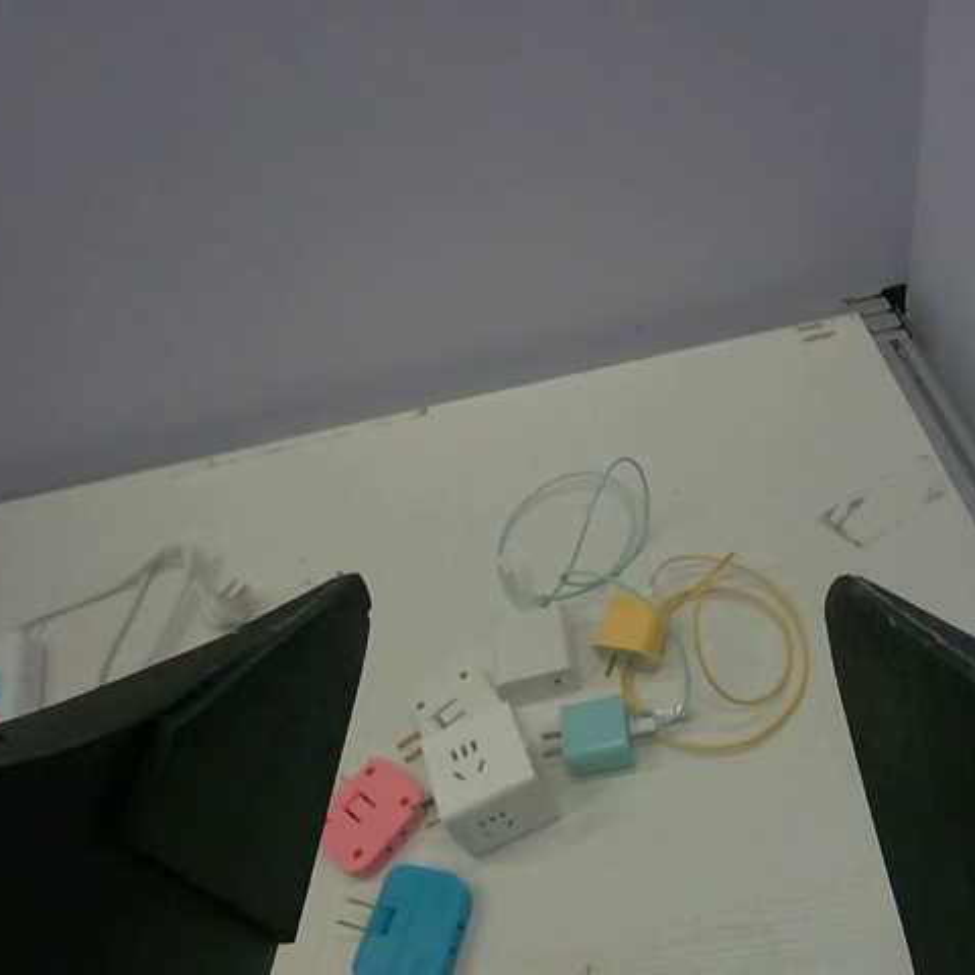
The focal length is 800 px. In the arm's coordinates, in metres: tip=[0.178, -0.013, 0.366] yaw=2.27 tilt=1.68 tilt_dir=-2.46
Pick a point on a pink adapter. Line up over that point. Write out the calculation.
Pink adapter: at (376, 811)
Spot straight below the gripper: below the image
Offset right in the image ≈ -0.221 m
Offset up in the image ≈ 0.129 m
Image right, in the arm's axes = (cos(yaw), sin(yaw)) = (cos(2.27), sin(2.27)) = (-0.644, 0.765)
Image up, in the arm's axes = (-sin(yaw), cos(yaw)) = (-0.765, -0.644)
Move = offset right × image right + offset up × image up = -0.221 × (-0.644, 0.765) + 0.129 × (-0.765, -0.644) = (0.044, -0.252) m
Goal = tip + move = (0.178, -0.013) + (0.044, -0.252) = (0.222, -0.265) m
Length of the move = √(0.044² + (-0.252)²) = 0.256 m
Lined up before the move (within 0.02 m)? 0.256 ≥ 0.02, so no
